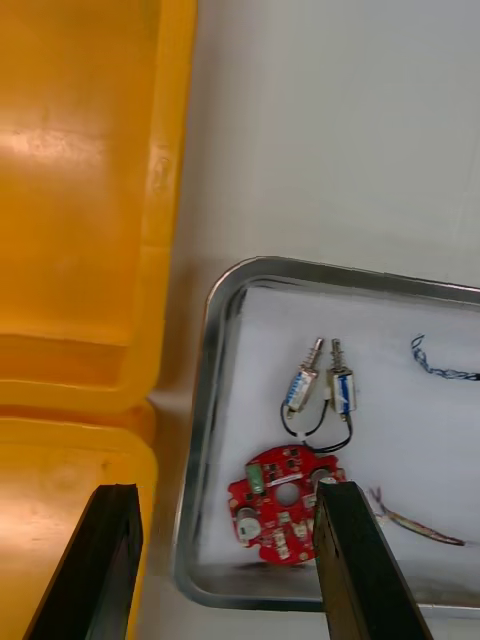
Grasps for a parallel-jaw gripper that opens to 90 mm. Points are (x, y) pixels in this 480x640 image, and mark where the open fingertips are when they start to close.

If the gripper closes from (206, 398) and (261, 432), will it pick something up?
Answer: No

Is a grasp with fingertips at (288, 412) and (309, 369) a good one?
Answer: No

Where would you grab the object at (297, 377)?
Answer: [[278, 380], [319, 400]]

